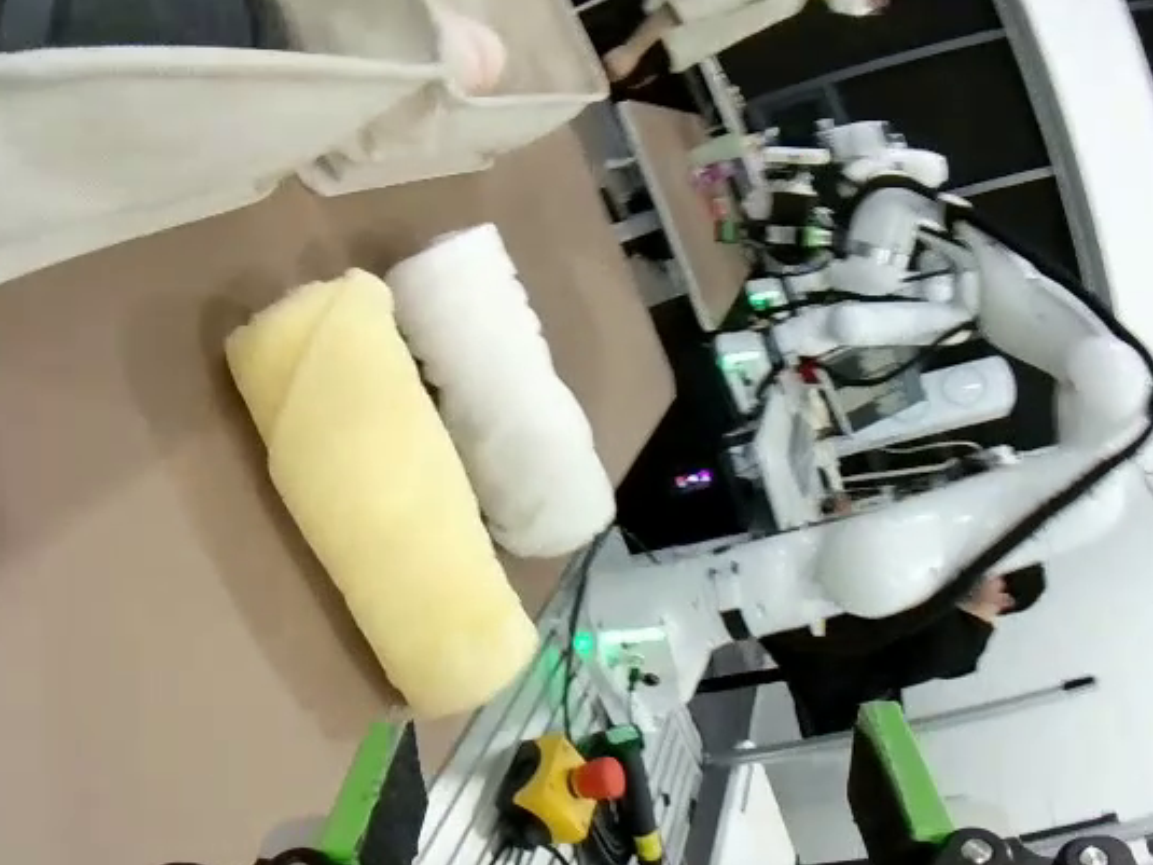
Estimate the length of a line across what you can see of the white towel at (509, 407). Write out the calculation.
Real size ≈ 21.2 cm
Endpoints: (436, 241), (572, 551)
Apparent size = √((572 − 436)² + (551 − 241)²) = 339 px
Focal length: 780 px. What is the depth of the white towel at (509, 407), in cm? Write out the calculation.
Depth = focal length × real size / apparent size = 780 × 21.2 / 339 = 48.8 cm
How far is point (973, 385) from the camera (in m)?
4.055
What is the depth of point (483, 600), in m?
0.371
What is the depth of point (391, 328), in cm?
35.0
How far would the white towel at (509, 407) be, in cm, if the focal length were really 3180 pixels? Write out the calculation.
Depth = focal length × real size / apparent size = 3180 × 21.2 / 339 = 198.9 cm
